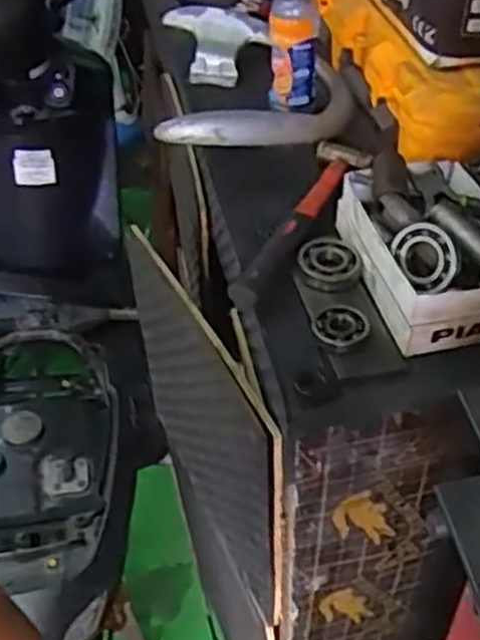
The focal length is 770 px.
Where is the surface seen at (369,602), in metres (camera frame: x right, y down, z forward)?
(0.161, 0.349, 0.961)

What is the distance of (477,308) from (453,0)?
1.324 feet

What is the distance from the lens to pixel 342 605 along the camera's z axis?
37.44 inches

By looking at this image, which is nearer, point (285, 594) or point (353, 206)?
point (353, 206)

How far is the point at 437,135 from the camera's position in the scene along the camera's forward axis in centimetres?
88.6

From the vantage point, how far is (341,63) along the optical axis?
3.726 ft

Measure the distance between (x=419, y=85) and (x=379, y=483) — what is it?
1.502 ft

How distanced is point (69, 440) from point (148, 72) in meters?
1.892

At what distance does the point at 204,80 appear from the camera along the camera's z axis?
118.0cm

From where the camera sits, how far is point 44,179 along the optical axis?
5.714 ft

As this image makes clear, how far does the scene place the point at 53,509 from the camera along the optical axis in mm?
1115

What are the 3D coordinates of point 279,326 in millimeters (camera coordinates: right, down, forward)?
(42, 6, 799)

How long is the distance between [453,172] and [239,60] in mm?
465

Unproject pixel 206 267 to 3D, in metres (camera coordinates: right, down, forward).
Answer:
(-0.045, -0.074, 1.090)

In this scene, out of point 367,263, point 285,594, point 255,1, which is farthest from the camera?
point 255,1

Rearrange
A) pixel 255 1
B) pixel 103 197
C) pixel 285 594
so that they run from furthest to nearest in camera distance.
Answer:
pixel 103 197, pixel 255 1, pixel 285 594

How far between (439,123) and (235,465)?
17.91 inches

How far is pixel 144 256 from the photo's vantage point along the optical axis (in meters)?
0.963

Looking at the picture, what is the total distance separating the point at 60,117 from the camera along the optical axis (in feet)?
5.275

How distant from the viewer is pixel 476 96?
2.792ft

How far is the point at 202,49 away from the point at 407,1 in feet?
1.156

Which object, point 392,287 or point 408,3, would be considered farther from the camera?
point 408,3

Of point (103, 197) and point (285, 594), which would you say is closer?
point (285, 594)
